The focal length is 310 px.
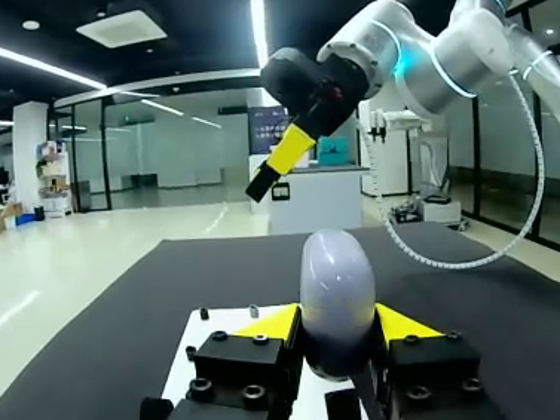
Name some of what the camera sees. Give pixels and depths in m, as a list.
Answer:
- case (337, 294): 0.089 m

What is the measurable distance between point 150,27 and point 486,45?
3361 mm

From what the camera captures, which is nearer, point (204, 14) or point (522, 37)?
point (522, 37)

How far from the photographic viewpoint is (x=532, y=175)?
2.103 metres

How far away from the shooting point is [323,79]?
0.316 metres

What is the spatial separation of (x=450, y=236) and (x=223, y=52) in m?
4.183

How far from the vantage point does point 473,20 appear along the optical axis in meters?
0.285

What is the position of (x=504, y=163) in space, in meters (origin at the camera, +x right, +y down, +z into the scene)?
(2.173, -0.438, 2.469)

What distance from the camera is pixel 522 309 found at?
27.3cm

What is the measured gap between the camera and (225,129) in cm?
462.0

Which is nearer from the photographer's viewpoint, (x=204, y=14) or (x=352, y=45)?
(x=352, y=45)

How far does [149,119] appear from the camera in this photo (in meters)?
4.634

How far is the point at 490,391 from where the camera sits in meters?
0.175

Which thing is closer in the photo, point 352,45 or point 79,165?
point 352,45

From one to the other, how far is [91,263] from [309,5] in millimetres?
3342

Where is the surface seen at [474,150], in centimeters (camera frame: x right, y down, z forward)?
(209.6, -64.2, 288.7)

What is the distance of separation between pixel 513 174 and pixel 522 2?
1.681 metres

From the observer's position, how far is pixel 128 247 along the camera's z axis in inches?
116.16
